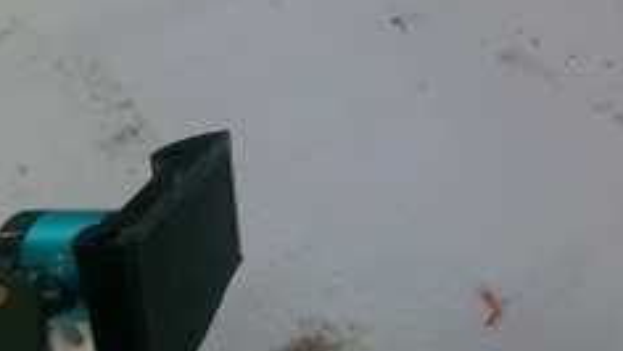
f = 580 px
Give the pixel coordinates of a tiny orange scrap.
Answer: column 494, row 307
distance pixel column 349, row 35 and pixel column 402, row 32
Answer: 22 mm
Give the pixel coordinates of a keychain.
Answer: Not in this picture
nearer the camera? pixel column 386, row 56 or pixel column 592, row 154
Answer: Pixel column 592, row 154
